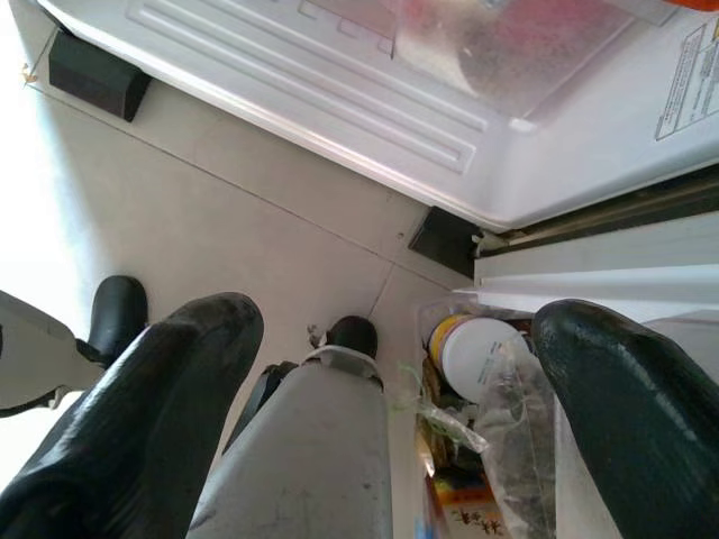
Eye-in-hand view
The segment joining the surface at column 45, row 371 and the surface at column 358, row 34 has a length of 481 mm.
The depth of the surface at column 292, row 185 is 635 mm.
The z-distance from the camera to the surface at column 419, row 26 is 456 mm.
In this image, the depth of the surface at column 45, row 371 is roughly 405 mm.
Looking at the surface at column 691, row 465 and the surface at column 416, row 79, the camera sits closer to the surface at column 691, row 465.
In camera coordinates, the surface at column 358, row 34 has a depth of 532 mm.
